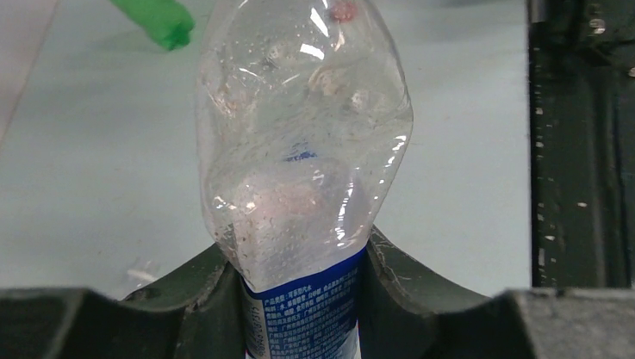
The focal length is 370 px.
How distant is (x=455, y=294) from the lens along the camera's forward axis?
73 mm

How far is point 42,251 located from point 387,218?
431 millimetres

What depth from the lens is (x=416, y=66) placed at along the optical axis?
0.392m

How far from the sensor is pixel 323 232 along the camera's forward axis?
0.307 feet

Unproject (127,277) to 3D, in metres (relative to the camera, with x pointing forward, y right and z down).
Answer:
(0.412, -0.213, 0.110)

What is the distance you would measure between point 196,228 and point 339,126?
0.348 m

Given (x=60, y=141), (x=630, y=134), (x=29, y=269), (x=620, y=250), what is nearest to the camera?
(x=620, y=250)

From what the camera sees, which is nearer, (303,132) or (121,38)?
(303,132)

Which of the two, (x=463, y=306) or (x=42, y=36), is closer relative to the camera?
(x=463, y=306)

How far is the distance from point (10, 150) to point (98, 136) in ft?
0.543

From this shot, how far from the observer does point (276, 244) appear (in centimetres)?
8.9

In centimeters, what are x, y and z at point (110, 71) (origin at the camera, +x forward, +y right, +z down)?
(52.7, -29.9, -15.7)

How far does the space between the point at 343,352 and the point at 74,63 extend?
0.628 metres

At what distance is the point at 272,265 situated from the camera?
0.090 metres

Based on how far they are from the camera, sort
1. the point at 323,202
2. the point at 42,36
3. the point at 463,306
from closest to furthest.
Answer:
the point at 463,306 → the point at 323,202 → the point at 42,36

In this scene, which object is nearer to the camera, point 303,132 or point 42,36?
point 303,132

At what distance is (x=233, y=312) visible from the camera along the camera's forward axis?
0.294ft

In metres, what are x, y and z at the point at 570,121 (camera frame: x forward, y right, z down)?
(0.331, 0.226, -0.052)

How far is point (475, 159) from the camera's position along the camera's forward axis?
347mm

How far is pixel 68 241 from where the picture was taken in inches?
17.85

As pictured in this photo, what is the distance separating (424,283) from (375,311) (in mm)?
18

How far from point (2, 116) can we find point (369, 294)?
696 millimetres

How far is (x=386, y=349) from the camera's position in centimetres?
8.3
